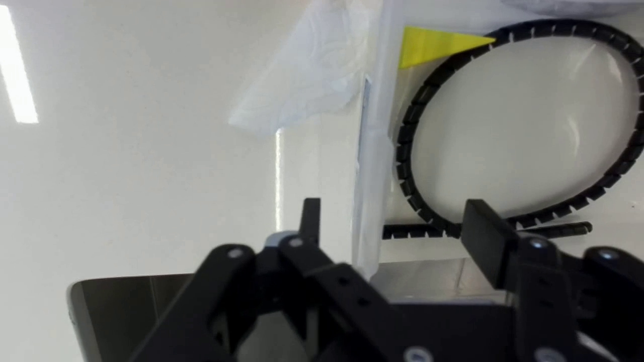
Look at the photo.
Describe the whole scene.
A black gripper hangs over a pale, shiny surface. On the right, a segmented black cord lies in a loop beside a yellow triangular piece, next to a whitish raised edge. A thin, translucent white piece lies near the top, and a dark object with a rounded corner sits at the lower left.

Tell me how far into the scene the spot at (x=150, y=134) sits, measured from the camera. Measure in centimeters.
22.9 cm.

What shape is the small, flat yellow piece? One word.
Triangle

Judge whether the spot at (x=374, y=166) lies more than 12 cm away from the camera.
Yes

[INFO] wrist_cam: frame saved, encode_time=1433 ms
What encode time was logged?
The logged encode time was 1433 ms.

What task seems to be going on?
The gripper seems to be reaching over a looped black cord, perhaps to handle it.

